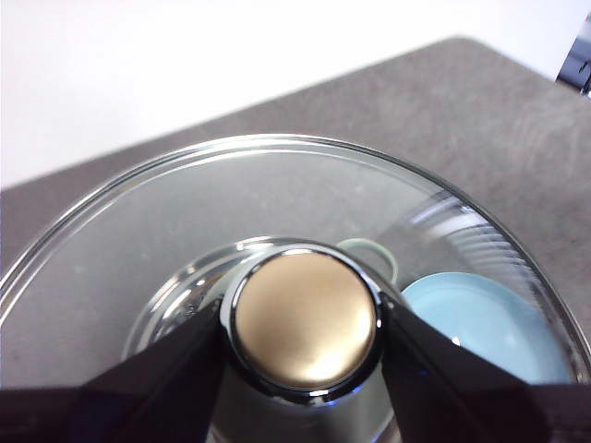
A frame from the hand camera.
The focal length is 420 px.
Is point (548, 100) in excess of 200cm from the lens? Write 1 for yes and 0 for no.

0

